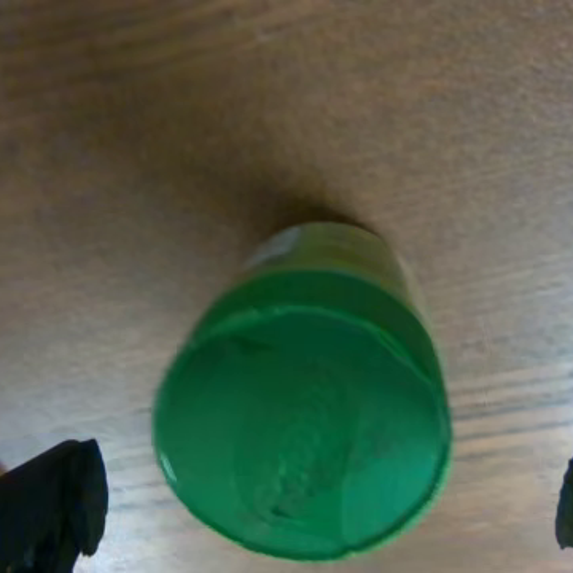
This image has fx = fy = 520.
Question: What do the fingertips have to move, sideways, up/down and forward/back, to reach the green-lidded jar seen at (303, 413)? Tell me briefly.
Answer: About 0.5 centimetres left, 0.1 centimetres up and 1.7 centimetres forward.

